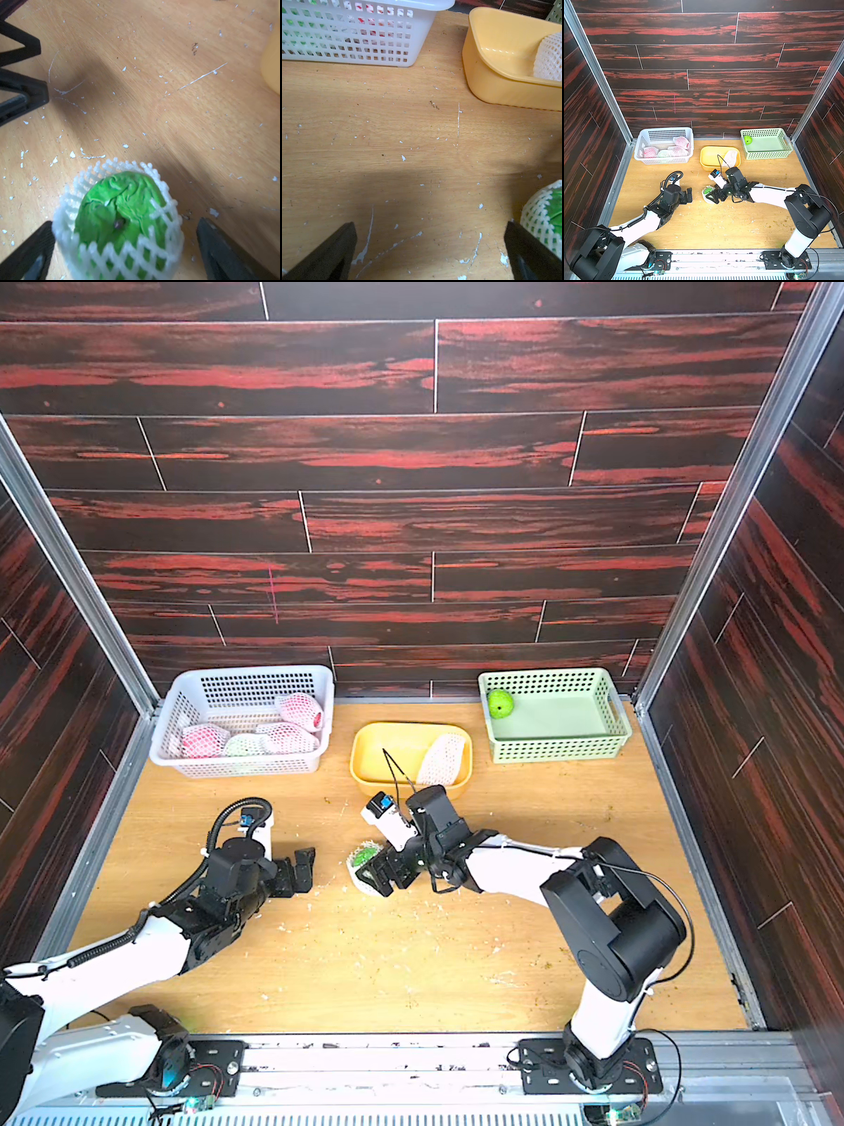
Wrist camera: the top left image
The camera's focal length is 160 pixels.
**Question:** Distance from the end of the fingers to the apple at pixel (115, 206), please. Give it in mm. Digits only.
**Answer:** 14

